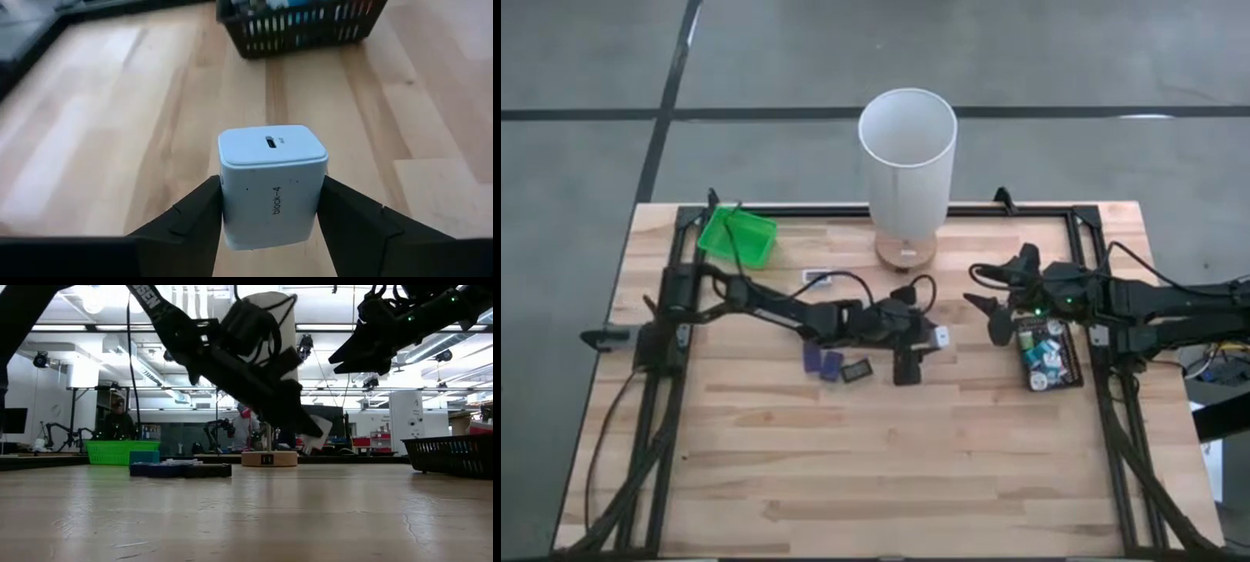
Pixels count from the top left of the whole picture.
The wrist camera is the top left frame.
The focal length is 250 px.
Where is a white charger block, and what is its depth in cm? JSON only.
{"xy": [268, 184], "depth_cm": 8.4}
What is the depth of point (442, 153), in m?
0.166
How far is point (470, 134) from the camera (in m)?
0.170
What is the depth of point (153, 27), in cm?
34.0
